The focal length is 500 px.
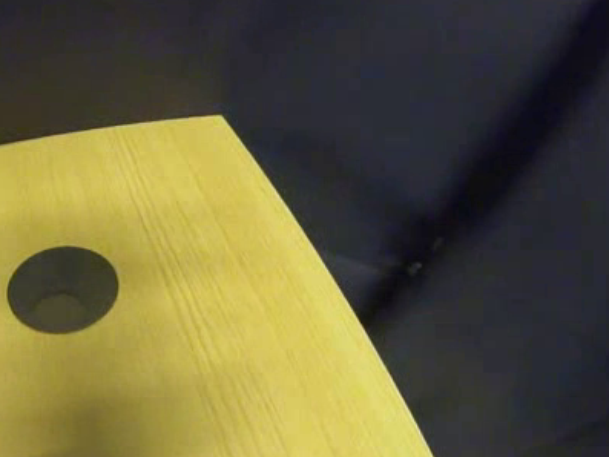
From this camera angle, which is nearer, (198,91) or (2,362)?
(2,362)

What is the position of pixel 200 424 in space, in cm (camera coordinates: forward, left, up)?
(18.8, 4.1, -9.3)

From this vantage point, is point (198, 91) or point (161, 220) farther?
point (198, 91)

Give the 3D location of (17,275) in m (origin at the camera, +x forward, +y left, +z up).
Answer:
(0.217, 0.144, -0.024)

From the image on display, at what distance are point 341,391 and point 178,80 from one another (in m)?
0.241

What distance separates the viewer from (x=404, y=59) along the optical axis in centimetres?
33.1

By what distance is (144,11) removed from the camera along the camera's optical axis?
24.2 centimetres

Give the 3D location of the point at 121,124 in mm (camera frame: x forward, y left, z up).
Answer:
(329, 126, 88)

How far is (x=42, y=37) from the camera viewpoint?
0.221 m

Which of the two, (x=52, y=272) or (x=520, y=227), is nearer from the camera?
(x=52, y=272)

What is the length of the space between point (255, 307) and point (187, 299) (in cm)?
3.4

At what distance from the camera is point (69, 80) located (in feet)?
0.859

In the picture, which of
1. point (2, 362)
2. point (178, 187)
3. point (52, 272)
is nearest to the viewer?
point (2, 362)

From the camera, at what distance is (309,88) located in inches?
13.72

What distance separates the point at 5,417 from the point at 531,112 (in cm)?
41.3

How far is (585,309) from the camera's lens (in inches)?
16.07

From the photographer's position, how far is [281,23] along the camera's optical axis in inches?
11.88

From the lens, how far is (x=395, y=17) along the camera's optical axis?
1.003 ft

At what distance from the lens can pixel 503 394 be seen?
50.3 cm

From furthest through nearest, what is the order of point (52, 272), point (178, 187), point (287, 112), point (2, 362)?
point (287, 112) > point (178, 187) > point (52, 272) > point (2, 362)

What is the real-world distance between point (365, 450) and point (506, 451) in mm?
482

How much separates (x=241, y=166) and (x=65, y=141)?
123 millimetres

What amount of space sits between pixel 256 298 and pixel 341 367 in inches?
2.30
